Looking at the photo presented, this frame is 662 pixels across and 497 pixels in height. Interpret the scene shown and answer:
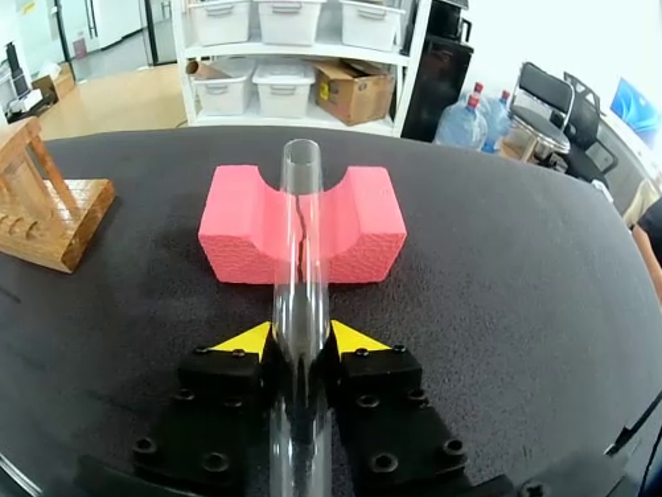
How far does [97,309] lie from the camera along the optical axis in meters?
0.103

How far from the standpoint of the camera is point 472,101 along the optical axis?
1.159 m

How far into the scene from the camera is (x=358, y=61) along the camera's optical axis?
1.273 m

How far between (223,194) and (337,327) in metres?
0.070

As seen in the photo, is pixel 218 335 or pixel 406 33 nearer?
pixel 218 335

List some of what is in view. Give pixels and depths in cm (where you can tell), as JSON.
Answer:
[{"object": "test tube", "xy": [297, 313], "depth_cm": 9.9}, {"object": "wooden rack", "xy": [20, 196]}]

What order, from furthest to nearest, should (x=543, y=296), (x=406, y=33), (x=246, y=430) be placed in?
(x=406, y=33), (x=543, y=296), (x=246, y=430)

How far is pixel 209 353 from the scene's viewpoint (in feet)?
0.250

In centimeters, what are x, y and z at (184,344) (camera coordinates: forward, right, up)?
(10.6, -6.3, -4.4)

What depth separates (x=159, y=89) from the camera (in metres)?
1.904

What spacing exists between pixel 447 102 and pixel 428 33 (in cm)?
43.4

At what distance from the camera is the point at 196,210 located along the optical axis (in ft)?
0.493

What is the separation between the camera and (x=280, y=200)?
0.121 m

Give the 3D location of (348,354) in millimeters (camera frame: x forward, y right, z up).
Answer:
(83, 6, -34)

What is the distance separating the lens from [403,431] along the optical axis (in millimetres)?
59

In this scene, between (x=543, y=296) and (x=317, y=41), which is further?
(x=317, y=41)

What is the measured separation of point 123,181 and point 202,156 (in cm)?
6.4

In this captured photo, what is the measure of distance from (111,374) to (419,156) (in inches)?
9.87
